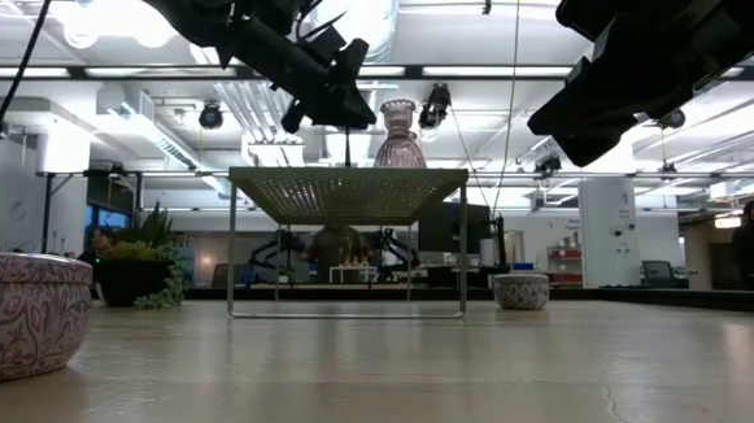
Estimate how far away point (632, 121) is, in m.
0.281
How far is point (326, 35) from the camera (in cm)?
56.1
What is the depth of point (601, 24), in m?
0.303
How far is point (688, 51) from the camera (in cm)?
24.5
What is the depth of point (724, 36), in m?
0.259
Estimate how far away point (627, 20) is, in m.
0.250
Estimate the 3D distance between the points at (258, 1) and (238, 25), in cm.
4.5
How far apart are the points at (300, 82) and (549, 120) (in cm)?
35.0
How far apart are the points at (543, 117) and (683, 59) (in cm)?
7.8
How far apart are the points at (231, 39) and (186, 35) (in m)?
0.068
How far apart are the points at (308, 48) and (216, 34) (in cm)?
11.6
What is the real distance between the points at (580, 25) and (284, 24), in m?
0.364
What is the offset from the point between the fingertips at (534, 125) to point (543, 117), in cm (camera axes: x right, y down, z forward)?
0.3, -0.4, -0.5
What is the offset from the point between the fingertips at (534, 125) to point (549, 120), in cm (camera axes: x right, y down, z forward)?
0.7, -0.2, -0.6
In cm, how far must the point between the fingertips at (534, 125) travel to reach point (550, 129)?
1.0
